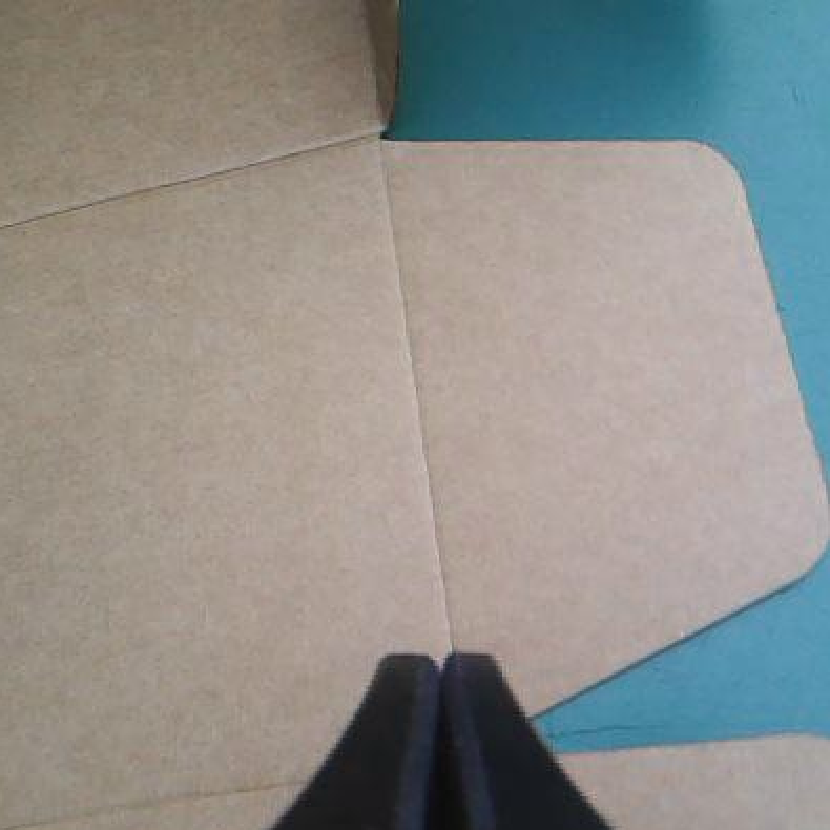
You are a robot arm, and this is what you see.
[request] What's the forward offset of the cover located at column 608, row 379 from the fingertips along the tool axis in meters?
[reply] about 0.161m
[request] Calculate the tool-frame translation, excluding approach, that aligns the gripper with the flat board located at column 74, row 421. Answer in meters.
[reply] left 0.105m; down 0.025m
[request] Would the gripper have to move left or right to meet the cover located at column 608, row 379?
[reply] right
